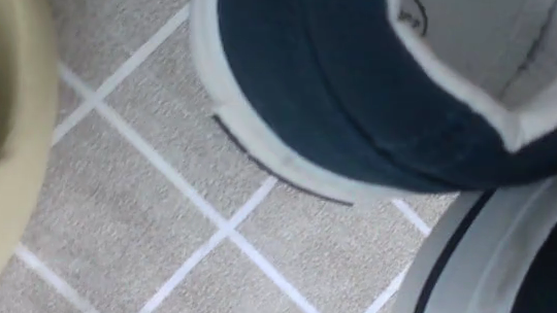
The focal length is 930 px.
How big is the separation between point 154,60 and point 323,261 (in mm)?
74

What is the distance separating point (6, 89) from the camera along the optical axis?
22.7cm

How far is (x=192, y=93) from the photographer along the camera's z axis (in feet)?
0.85

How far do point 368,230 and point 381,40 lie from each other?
0.538 feet

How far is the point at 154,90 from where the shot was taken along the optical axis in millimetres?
256

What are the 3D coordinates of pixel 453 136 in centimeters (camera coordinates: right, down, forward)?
(2.2, -0.3, 11.7)

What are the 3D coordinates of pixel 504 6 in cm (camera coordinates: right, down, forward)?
(4.1, -2.7, 16.6)

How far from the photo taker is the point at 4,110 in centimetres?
22.5

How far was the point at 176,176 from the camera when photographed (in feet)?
0.84

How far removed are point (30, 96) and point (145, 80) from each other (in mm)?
39

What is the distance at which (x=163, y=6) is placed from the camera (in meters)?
0.26

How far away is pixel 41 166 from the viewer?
0.23 m

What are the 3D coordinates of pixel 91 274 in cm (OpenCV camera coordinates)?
(-4.9, 3.1, 25.1)

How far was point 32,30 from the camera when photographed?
0.739 ft

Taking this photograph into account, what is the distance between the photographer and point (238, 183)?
262mm

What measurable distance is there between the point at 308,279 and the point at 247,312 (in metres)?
0.02

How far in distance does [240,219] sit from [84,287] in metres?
0.04
